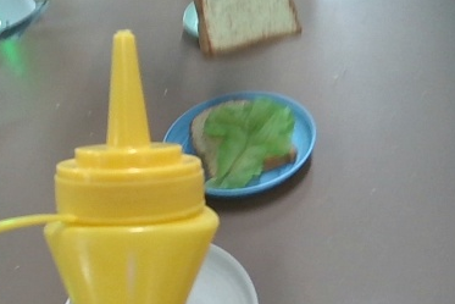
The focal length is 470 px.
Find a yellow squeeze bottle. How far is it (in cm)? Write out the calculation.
Position in the image: (132, 249)
Endpoints: (49, 245), (192, 284)
Size in pixels = √((192 - 49)² + (284 - 245)²) = 148 px
Actual size ≈ 3.3 cm
Distance = focal length × actual size / size in pixels = 470 × 3.3 / 148 = 10.5 cm
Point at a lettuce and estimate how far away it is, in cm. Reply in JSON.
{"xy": [254, 131], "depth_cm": 59.0}
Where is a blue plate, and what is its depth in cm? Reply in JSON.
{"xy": [305, 133], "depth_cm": 58.9}
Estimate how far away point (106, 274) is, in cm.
10.1
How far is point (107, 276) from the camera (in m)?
0.101
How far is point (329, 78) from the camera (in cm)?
69.4
